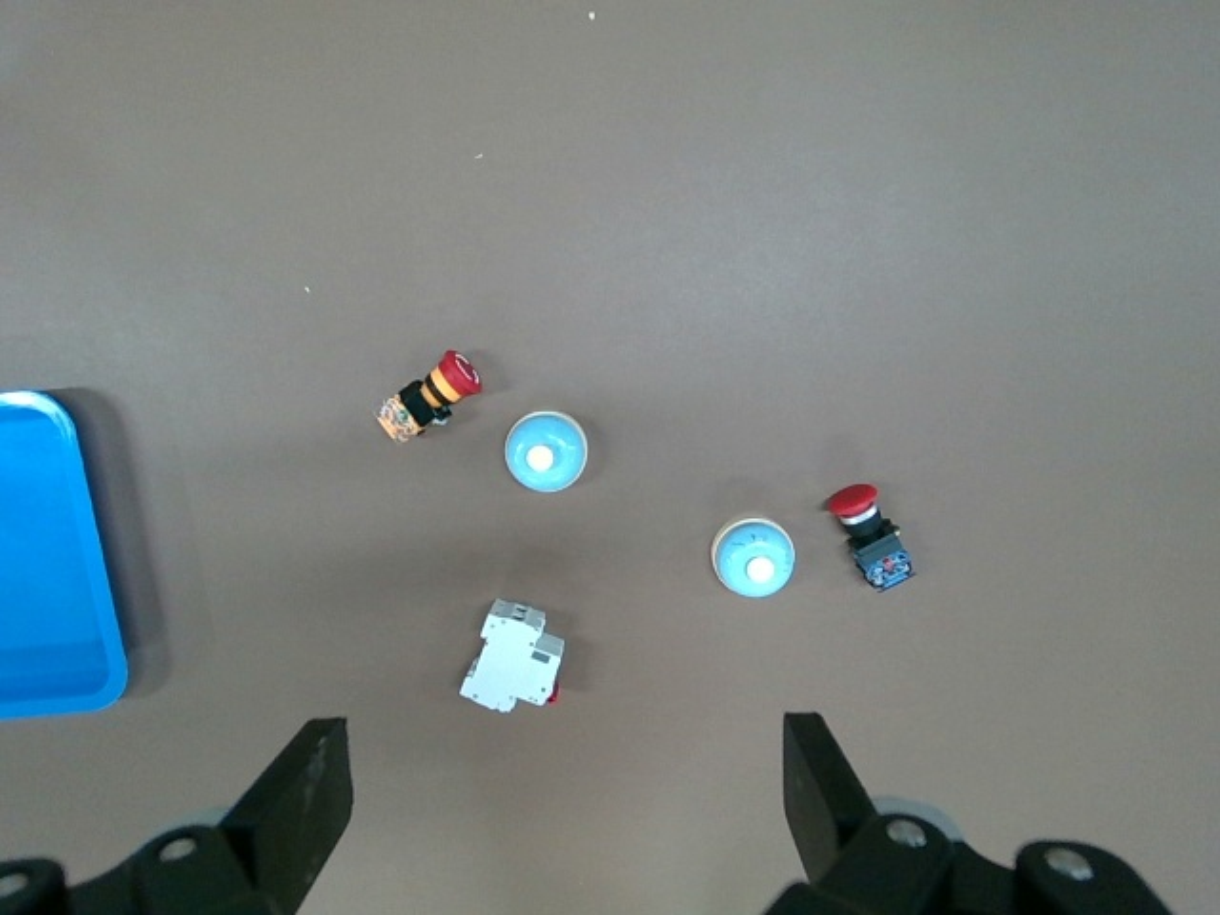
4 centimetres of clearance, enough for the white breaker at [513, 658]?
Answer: No.
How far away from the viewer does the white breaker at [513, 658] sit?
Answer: 57.5 centimetres.
